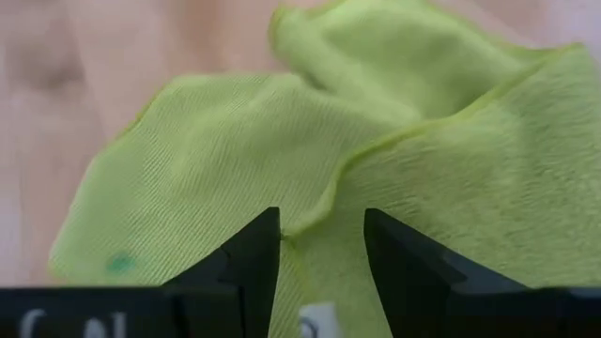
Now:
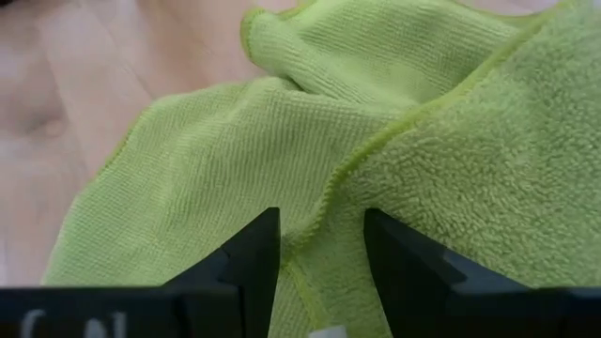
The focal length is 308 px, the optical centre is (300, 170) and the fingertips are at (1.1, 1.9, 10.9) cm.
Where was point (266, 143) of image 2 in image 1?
[281, 134]
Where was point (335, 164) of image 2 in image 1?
[342, 161]
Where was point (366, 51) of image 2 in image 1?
[383, 59]
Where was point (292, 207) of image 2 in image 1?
[297, 196]
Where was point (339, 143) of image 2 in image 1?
[348, 142]
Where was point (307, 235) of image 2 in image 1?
[307, 226]
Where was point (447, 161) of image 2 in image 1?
[443, 172]
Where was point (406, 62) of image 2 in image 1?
[418, 75]
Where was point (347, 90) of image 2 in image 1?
[361, 96]
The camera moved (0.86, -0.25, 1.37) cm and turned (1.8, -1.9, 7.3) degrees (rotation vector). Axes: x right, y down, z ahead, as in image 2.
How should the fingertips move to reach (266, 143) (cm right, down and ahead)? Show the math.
In image 1: (281, 134)
Lens distortion: small
Without the rotation = (281, 134) rotated by (-1.8, 1.9, -7.3) degrees = (287, 146)
Shift in x = 287 - 266 = 21 px
Pixels from centre = 287 - 300 = -13 px
Depth = (focal length * move right - pixels from centre * move ahead) / shift = (308 * 0.86 - (-13) * 1.37) / 21 = (264.88 - (-17.81)) / 21 = 282.69 / 21 = 13.5 cm
Right of the camera = (x - centre x) * depth / focal length = (266 - 300) * 13.5 / 308 = -1.5 cm
Down from the camera = (y - centre y) * depth / focal length = (143 - 170) * 13.5 / 308 = -1.2 cm
From the fingertips = (right, down, depth) - fingertips = (-1.5, -1.2, 13.5) - (1.1, 1.9, 10.9) = (-2.6, -3.1, 2.6) cm
If I closed now, would that point be between the fingertips? no
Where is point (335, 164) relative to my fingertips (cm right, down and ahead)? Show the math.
In image 1: (342, 161)
Lens distortion: small
Without the rotation = (342, 161) rotated by (-1.8, 1.9, -7.3) degrees = (352, 165)
Shift in x = 352 - 335 = 17 px
Pixels from centre = 352 - 300 = 52 px
Depth = (focal length * move right - pixels from centre * move ahead) / shift = (308 * 0.86 - 52 * 1.37) / 17 = (264.88 - 71.24) / 17 = 193.64 / 17 = 11.4 cm
Right of the camera = (x - centre x) * depth / focal length = (335 - 300) * 11.4 / 308 = 1.3 cm
Down from the camera = (y - centre y) * depth / focal length = (164 - 170) * 11.4 / 308 = -0.2 cm
From the fingertips = (right, down, depth) - fingertips = (1.3, -0.2, 11.4) - (1.1, 1.9, 10.9) = (0.2, -2.1, 0.5) cm
If I closed now, would that point be between the fingertips? maybe
